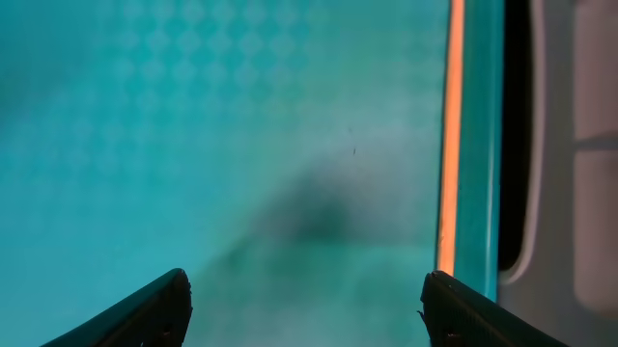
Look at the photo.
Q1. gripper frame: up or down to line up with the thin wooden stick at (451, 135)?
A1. up

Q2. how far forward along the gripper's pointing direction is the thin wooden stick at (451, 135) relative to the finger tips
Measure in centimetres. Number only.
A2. 7.8

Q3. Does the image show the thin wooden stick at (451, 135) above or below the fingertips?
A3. Above

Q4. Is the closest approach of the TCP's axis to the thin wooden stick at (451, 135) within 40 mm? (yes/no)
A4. No

